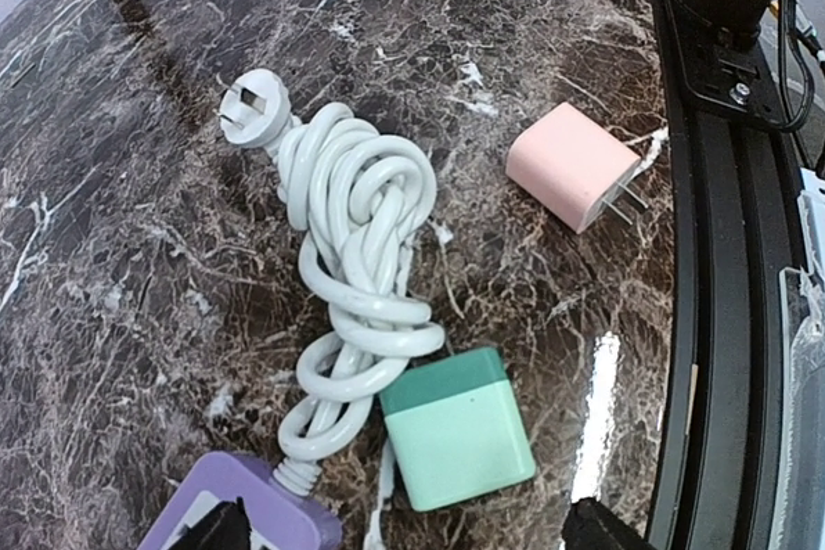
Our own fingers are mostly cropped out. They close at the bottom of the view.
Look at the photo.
<question>how far ahead along the gripper direction is the mint-green cube adapter
I need it in cm. Tell me briefly.</question>
<answer>4.6 cm along the approach axis.</answer>
<question>am I lined up on the purple plastic power strip to within 3 cm
Reply YES or NO.</question>
<answer>NO</answer>
<question>offset fingertips→the pink cube charger, gripper frame, all three axes
I need it in cm. Reply in plain English.</question>
<answer>To get to the pink cube charger: 6.3 cm right, 5.6 cm up and 11.7 cm forward.</answer>
<question>Would you need to slide right to line up with the mint-green cube adapter? Reply YES or NO.</question>
<answer>YES</answer>
